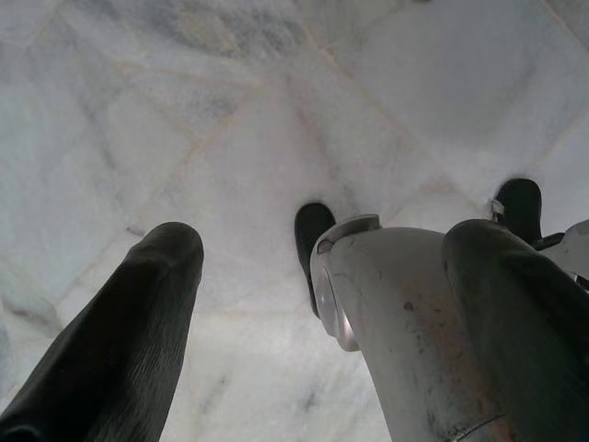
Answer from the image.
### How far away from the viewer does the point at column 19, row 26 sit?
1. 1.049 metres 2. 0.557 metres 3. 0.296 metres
2.

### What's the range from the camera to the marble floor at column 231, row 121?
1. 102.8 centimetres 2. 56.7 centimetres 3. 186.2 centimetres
2.

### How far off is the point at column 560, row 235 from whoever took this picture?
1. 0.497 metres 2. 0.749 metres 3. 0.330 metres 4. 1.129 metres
1.

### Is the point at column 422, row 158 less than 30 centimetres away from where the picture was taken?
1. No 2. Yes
1.

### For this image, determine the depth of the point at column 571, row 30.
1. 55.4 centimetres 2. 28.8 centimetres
1.

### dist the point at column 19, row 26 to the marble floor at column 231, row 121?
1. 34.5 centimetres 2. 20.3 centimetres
1.

